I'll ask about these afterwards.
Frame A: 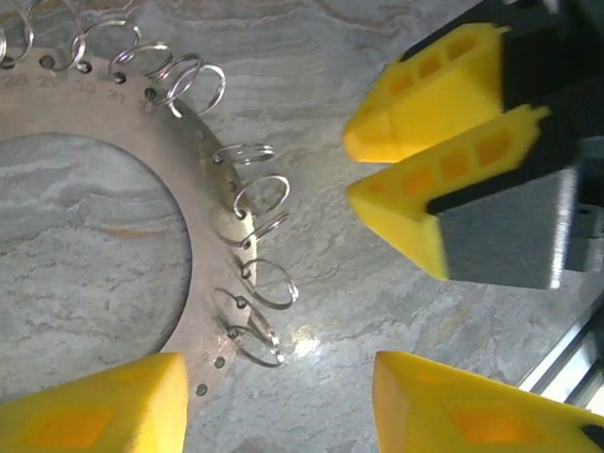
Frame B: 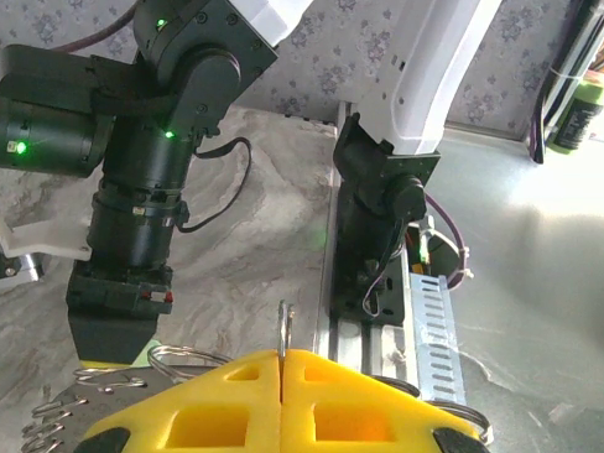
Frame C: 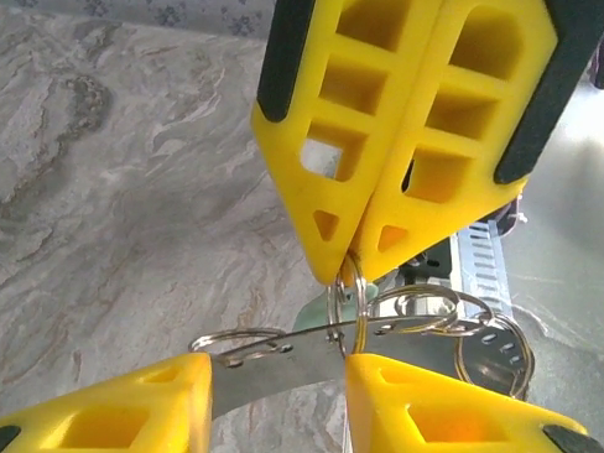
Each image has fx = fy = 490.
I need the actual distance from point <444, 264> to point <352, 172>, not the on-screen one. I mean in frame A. 8.0 centimeters.
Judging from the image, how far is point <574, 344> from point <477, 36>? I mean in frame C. 38.5 centimeters.
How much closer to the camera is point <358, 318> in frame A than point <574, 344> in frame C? 17.6 centimeters.
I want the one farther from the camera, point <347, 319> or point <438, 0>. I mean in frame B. Point <347, 319>.
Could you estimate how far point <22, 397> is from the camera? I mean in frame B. 35.3 centimeters.
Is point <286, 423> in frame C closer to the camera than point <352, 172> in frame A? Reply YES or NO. NO.
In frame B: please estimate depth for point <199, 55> 25.4 centimeters.
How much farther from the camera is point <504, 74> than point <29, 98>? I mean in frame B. 46.6 centimeters.
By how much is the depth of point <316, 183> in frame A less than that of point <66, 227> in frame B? 10.5 centimeters.
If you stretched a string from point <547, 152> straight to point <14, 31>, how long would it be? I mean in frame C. 67.6 centimeters.
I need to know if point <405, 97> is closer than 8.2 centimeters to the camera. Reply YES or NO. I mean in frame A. NO.
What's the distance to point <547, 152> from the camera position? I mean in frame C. 54.6 centimeters.
